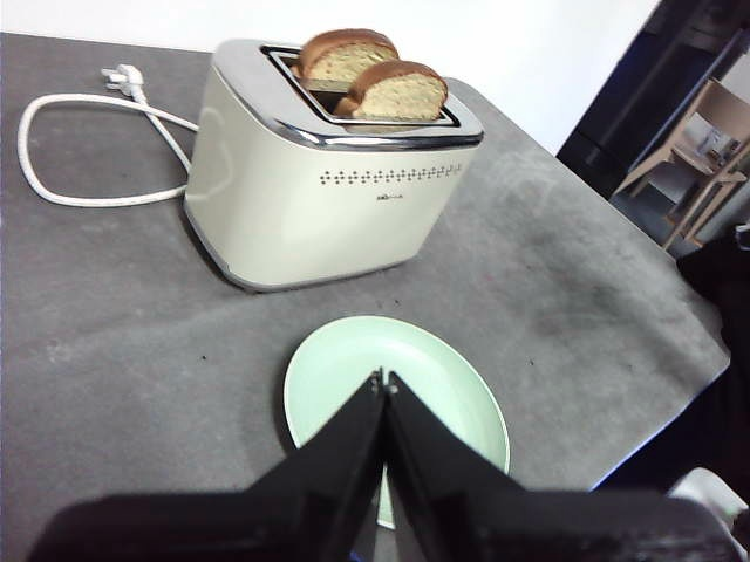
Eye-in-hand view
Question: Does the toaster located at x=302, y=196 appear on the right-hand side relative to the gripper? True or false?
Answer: False

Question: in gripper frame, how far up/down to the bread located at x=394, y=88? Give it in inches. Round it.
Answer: 3 up

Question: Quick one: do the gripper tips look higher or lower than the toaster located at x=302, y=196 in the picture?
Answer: Lower

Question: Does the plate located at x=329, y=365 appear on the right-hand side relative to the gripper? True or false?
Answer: False

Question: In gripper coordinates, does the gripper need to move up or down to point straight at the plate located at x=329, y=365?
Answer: down

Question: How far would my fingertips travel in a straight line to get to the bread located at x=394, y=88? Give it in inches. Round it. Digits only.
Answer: 14

